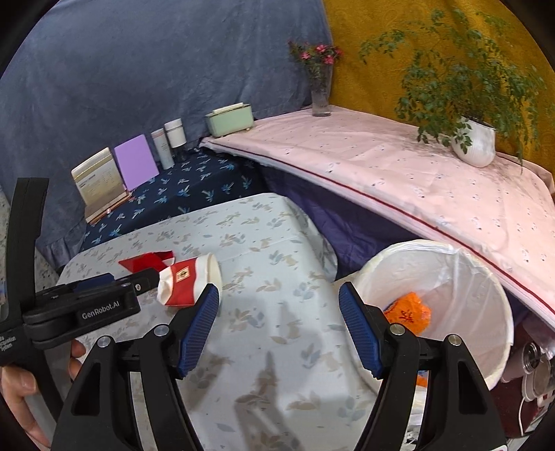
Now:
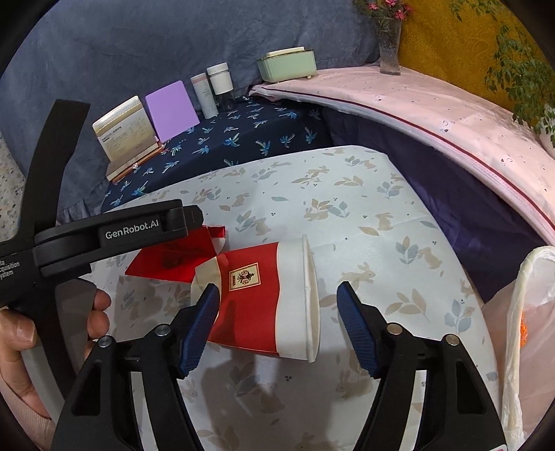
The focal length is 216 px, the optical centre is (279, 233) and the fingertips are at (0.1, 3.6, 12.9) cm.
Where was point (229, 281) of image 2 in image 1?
[176, 277]
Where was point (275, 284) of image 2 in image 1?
[194, 276]
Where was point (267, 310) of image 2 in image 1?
[190, 286]
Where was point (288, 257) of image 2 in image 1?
[199, 263]
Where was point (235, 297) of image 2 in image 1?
[178, 284]
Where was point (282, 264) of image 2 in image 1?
[197, 266]
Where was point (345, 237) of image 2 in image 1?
[240, 254]
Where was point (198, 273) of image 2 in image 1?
[160, 275]
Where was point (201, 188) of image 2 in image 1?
[161, 230]
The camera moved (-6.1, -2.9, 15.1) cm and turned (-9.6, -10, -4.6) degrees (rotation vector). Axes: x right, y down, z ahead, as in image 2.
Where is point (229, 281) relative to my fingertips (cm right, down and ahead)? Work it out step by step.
In image 1: (176, 277)
Lens distortion: too large to triangulate
Depth ≈ 14.4 cm
Right of the camera = (x - centre x) × depth / focal length = (229 - 279) × 14.4 / 216 = -3.3 cm
Down from the camera = (y - centre y) × depth / focal length = (281 - 233) × 14.4 / 216 = 3.2 cm
Offset = (right, down, depth) - fingertips = (-3.3, 3.2, 14.4) - (0.1, 3.6, 12.9) = (-3.4, -0.4, 1.5) cm
Between the fingers? no
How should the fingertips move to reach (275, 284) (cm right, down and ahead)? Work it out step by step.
In image 1: (194, 276)
Lens distortion: too large to triangulate
Depth ≈ 12.3 cm
Right of the camera = (x - centre x) × depth / focal length = (275 - 279) × 12.3 / 216 = -0.2 cm
Down from the camera = (y - centre y) × depth / focal length = (284 - 233) × 12.3 / 216 = 2.9 cm
Offset = (right, down, depth) - fingertips = (-0.2, 2.9, 12.3) - (0.1, 3.6, 12.9) = (-0.3, -0.7, -0.6) cm
Between the fingers? yes
